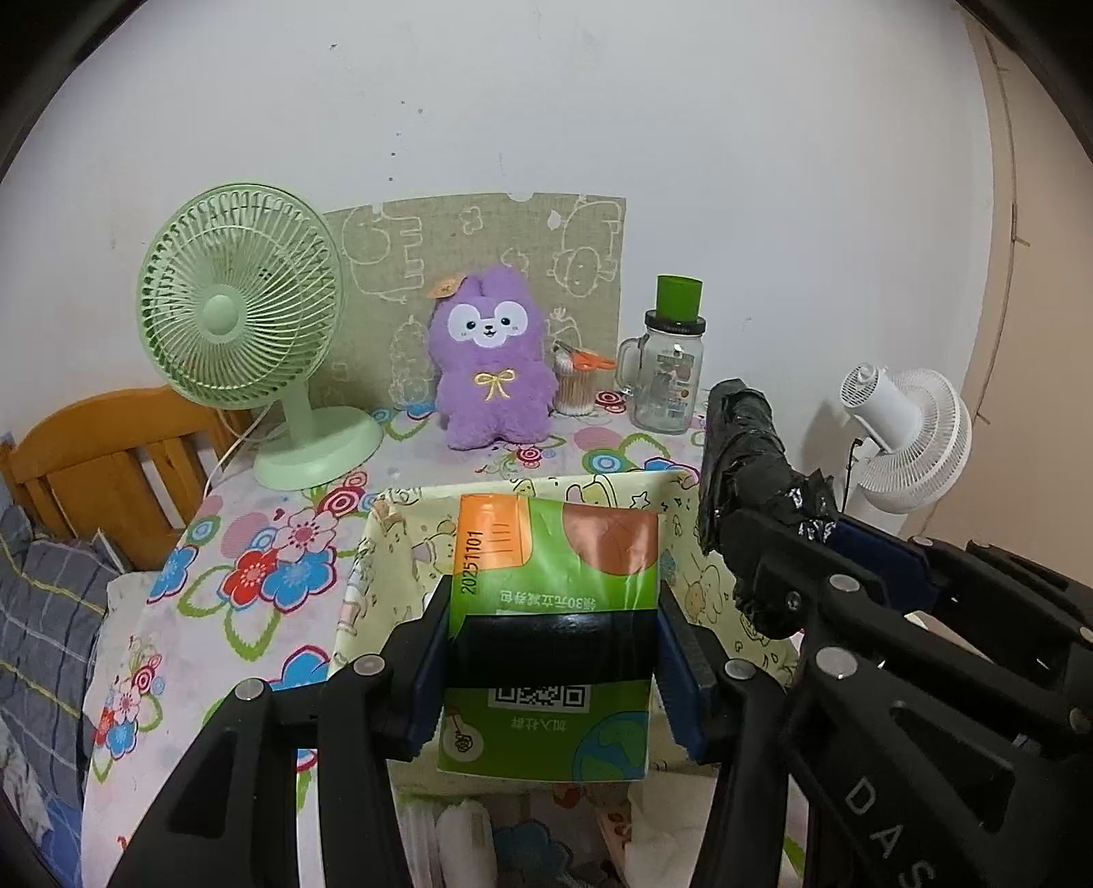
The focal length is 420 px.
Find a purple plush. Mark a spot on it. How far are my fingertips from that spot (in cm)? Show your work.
Where the fingertips would meet: pixel (549, 587), depth ≈ 13.1 cm
Purple plush: pixel (495, 390), depth ≈ 44.3 cm
Forward = object depth - fingertip depth = 44.3 - 13.1 = 31.2 cm
Right of the fingertips ≈ -5.9 cm
Down from the fingertips ≈ -12.9 cm
Distance = √(forward² + right² + down²) = √(31.2² + (-5.9)² + (-12.9)²) = 34.3 cm
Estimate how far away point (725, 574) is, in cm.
20.2
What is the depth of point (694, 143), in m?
0.422
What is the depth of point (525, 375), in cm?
45.2
